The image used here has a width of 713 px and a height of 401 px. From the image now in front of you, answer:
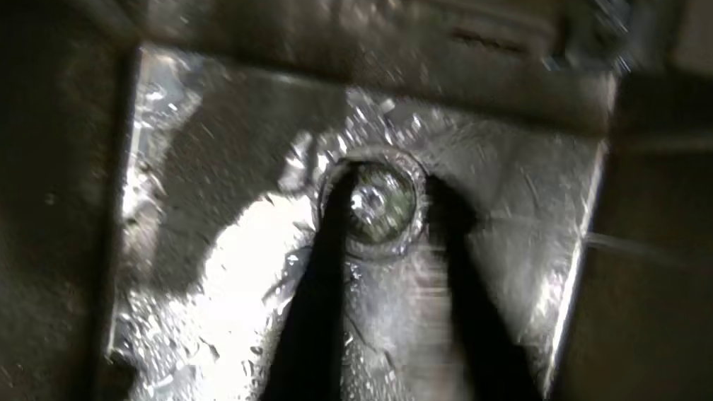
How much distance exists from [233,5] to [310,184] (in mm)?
188

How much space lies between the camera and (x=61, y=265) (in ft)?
1.079

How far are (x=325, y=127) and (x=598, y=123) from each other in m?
0.253

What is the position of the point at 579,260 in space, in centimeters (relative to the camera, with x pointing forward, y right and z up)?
(49.1, 23.5, -6.4)

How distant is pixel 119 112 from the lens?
1.275ft

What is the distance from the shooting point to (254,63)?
1.348 ft

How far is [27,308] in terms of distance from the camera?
0.290 meters

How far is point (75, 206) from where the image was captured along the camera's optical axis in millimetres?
340

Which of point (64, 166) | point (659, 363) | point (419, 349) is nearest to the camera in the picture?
point (64, 166)

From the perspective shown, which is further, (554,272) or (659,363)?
(554,272)

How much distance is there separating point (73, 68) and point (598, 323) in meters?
0.506

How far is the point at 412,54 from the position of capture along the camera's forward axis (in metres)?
0.318

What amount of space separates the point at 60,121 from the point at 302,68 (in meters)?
0.197

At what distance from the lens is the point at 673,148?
402mm

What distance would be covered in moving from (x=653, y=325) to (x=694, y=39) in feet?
0.823

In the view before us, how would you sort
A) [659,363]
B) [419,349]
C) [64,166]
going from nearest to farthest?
[64,166] < [659,363] < [419,349]

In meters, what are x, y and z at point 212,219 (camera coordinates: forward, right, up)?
(0.425, -0.134, -0.018)

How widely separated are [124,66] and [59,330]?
0.724ft

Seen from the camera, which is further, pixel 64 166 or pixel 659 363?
pixel 659 363

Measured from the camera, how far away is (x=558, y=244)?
19.45 inches

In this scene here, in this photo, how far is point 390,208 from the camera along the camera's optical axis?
1.503 feet

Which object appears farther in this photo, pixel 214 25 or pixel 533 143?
pixel 533 143

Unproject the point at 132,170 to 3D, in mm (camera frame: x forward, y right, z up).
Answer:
(401, -198, 26)
